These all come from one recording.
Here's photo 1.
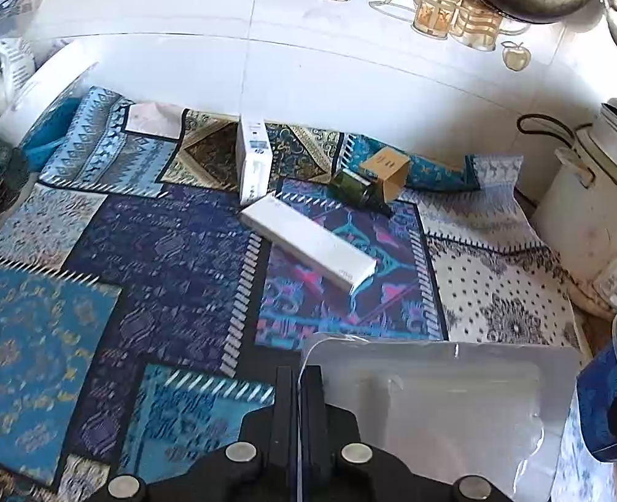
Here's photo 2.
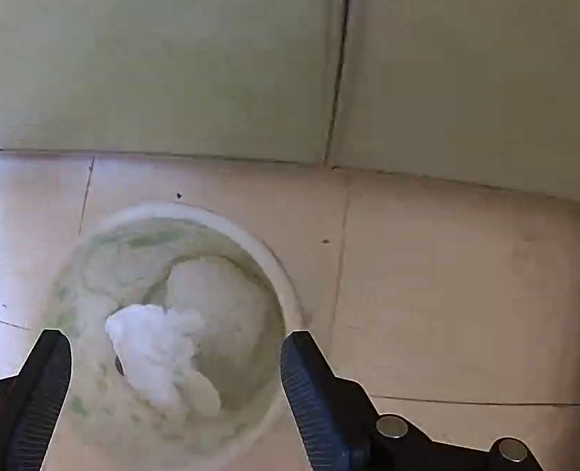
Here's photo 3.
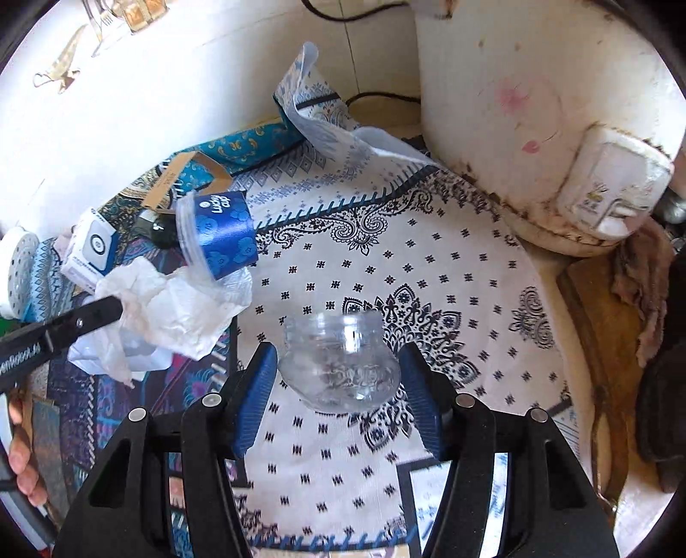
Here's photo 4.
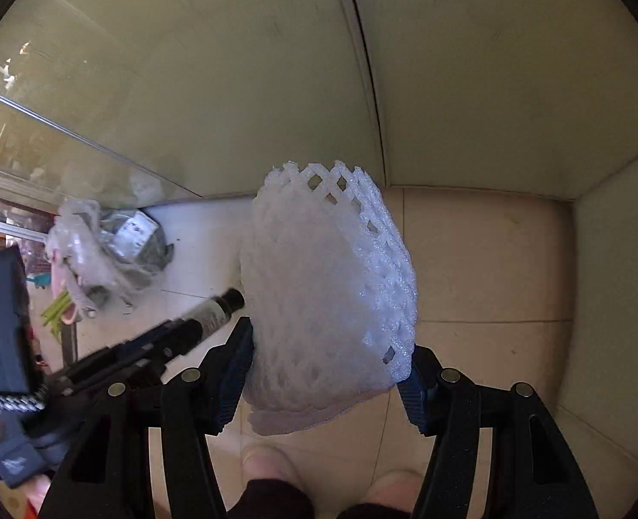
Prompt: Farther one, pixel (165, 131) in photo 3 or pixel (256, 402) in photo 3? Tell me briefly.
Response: Farther: pixel (165, 131) in photo 3

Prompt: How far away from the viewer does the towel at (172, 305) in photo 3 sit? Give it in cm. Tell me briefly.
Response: Maybe 16.8 centimeters.

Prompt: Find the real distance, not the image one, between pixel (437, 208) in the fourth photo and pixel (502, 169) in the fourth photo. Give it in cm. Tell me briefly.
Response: I get 12.8 centimeters.

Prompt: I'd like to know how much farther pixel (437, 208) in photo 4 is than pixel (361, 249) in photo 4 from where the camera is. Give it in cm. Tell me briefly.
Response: Pixel (437, 208) in photo 4 sits 25.9 centimeters further back.

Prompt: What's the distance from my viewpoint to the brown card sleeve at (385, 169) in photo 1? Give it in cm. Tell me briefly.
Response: The brown card sleeve at (385, 169) in photo 1 sits about 47.6 centimeters away.

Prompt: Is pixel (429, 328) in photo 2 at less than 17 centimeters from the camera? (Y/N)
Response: N.

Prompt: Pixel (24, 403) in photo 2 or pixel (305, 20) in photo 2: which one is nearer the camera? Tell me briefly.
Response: Looks like pixel (24, 403) in photo 2.

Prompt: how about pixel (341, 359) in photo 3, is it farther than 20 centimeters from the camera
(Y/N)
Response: N.

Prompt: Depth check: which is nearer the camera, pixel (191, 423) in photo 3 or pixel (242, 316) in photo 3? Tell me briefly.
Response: Pixel (191, 423) in photo 3 is in front.

